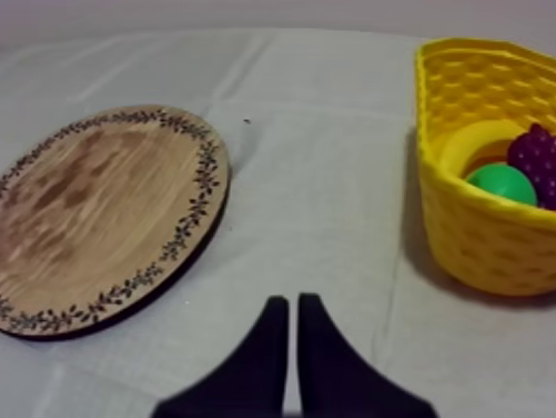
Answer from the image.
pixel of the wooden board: x=91, y=211
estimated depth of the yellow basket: 22.6cm.
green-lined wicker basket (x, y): Not in this picture.
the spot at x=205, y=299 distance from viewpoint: 30.8cm.
